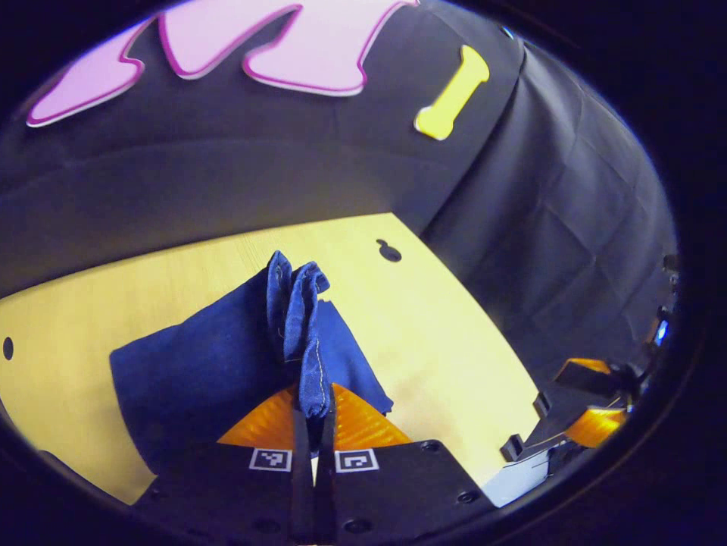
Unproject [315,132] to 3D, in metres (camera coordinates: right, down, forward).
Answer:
(-0.051, -0.203, 0.256)

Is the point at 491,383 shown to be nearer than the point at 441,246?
Yes

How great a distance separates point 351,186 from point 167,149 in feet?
1.045

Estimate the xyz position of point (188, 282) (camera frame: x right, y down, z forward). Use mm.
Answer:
(-254, 15, 289)

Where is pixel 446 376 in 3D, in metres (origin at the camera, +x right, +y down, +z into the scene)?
(0.149, 0.193, 0.361)

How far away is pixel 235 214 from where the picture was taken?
0.319 metres

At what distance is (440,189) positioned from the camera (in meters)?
0.596

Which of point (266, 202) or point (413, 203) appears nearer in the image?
point (266, 202)

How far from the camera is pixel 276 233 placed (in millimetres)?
418

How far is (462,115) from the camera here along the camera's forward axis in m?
0.365

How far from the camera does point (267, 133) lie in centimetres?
21.7

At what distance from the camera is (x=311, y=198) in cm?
39.0

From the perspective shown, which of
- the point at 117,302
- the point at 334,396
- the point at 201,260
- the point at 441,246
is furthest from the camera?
the point at 441,246

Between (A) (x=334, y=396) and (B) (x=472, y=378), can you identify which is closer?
(A) (x=334, y=396)

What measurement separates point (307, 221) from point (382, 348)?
0.972 ft

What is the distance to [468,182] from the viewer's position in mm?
606

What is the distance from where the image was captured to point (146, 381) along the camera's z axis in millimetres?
149

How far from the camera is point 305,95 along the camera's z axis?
0.192m

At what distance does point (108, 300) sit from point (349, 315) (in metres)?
0.383

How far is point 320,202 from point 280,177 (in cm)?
12.1

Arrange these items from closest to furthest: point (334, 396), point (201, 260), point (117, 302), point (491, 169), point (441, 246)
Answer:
point (334, 396) < point (117, 302) < point (201, 260) < point (491, 169) < point (441, 246)

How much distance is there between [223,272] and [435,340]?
0.378 metres

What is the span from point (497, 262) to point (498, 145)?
390 millimetres
